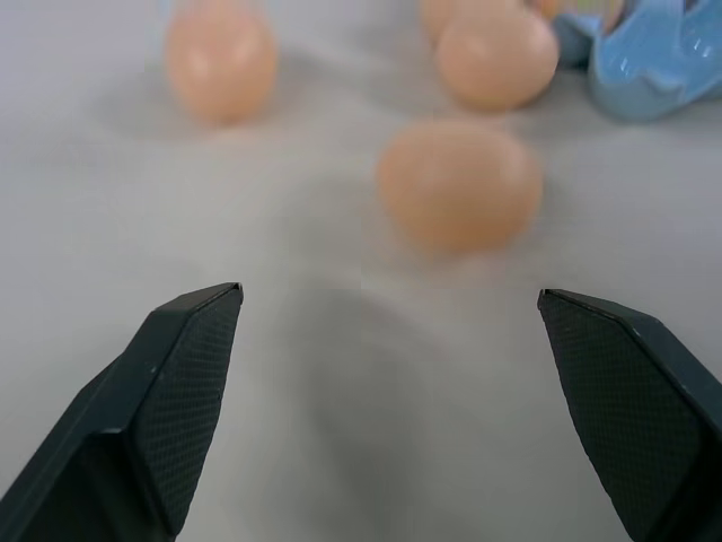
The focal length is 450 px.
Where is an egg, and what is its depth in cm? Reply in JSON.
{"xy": [221, 50], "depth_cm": 15.8}
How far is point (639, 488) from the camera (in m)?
0.067
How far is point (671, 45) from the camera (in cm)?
18.5
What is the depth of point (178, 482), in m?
0.067
